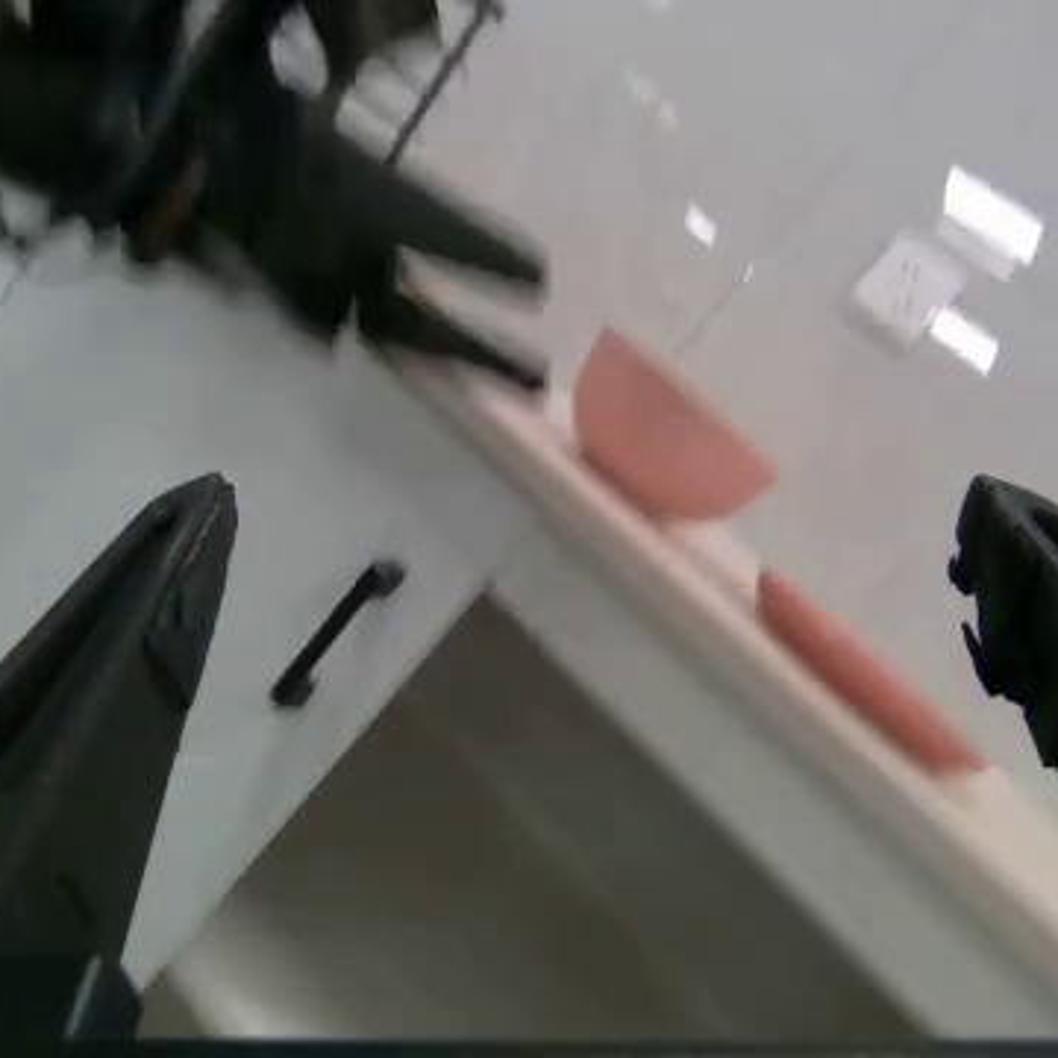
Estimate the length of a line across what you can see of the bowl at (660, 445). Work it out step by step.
True size ~ 12.5 cm
Opposite edges: (583, 374), (730, 509)
Apparent size = sqrt((730 - 583)**2 + (509 - 374)**2) = 200 px
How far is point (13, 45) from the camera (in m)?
0.30
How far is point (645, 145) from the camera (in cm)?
110.9
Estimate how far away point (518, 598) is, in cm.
48.4
